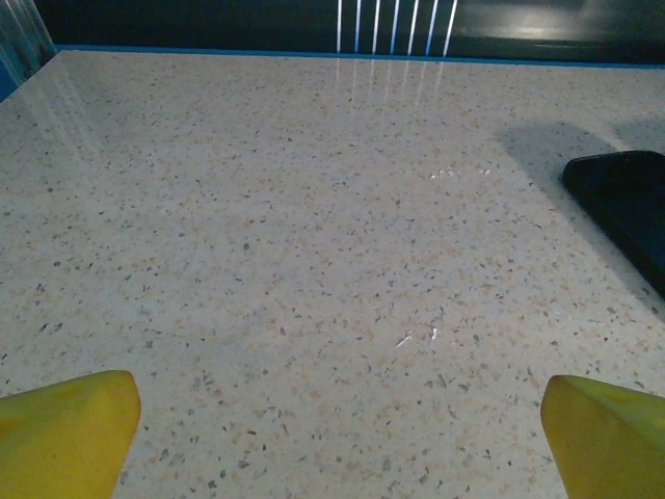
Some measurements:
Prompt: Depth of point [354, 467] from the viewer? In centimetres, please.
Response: 15

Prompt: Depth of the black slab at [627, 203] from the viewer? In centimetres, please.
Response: 24

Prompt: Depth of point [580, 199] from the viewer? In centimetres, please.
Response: 25

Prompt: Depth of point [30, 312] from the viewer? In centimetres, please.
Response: 19

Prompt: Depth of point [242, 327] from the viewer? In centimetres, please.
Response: 19

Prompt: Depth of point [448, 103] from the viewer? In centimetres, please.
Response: 34

